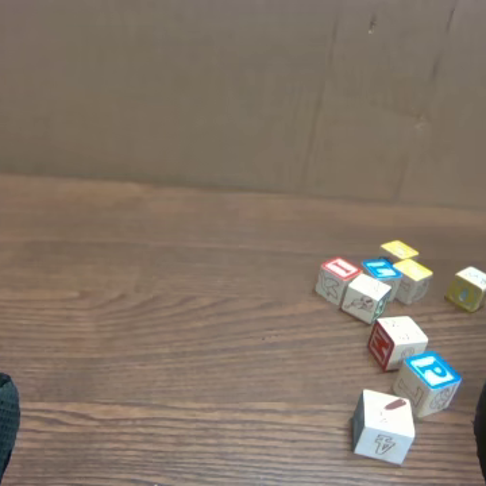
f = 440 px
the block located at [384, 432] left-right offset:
9 cm right
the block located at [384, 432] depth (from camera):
26 cm
